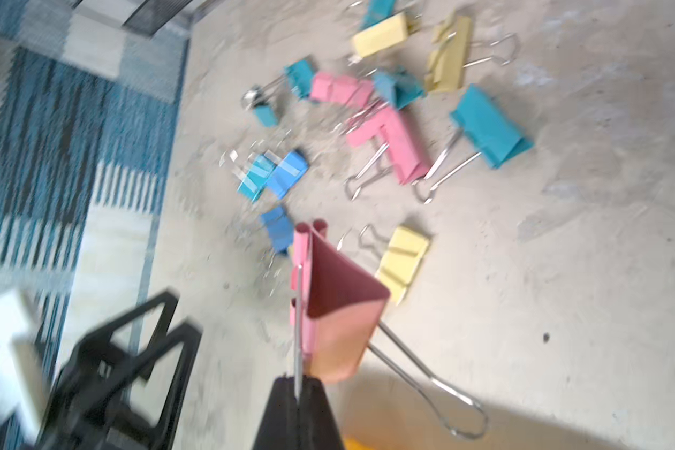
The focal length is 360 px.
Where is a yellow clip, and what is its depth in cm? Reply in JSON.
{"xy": [390, 32], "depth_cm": 30.0}
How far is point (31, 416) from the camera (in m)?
0.221
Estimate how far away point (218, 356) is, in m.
0.441
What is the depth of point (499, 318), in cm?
22.3
